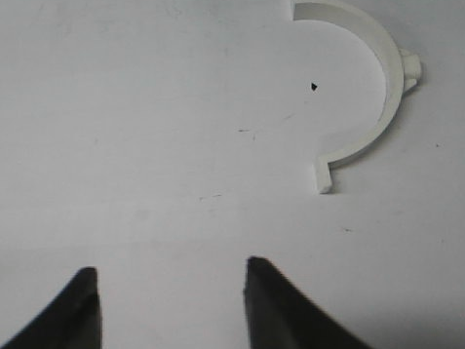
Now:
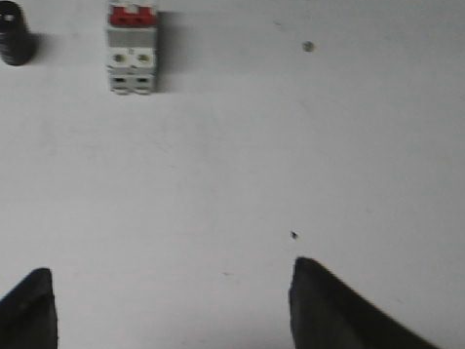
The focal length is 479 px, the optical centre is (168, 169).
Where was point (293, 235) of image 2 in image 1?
[313, 86]
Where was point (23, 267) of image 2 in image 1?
[44, 137]
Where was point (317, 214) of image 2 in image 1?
[337, 61]
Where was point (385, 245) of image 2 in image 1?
[417, 84]
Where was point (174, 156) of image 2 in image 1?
[183, 21]
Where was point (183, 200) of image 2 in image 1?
[193, 62]
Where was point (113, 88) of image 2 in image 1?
out of view
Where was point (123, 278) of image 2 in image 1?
[135, 140]
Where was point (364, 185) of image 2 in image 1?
[392, 25]
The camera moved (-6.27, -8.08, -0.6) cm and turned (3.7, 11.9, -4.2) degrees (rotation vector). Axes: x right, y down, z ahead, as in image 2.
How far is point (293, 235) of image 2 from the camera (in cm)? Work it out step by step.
In image 1: (313, 86)
Lens distortion: small
Without the rotation = (313, 86) rotated by (-3.7, -11.9, 4.2) degrees = (213, 127)
Disparity in y = 127 - 235 = -108 px
Pixels from centre = 127 - 169 = -42 px
Depth = (focal length · move down - pixels from centre · move ahead) / disparity = (479 · (-8.08) - (-42) · (-0.6)) / (-108) = (-3870.32 - 25.2) / (-108) = -3895.52 / (-108) = 36.1 cm
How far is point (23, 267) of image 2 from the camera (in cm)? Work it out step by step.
In image 1: (44, 137)
Lens distortion: small
Without the rotation = (44, 137) rotated by (-3.7, -11.9, 4.2) degrees = (-67, 153)
Disparity in y = 153 - 267 = -114 px
Pixels from centre = 153 - 169 = -16 px
Depth = (focal length · move down - pixels from centre · move ahead) / disparity = (479 · (-8.08) - (-16) · (-0.6)) / (-114) = (-3870.32 - 9.6) / (-114) = -3879.92 / (-114) = 34.0 cm
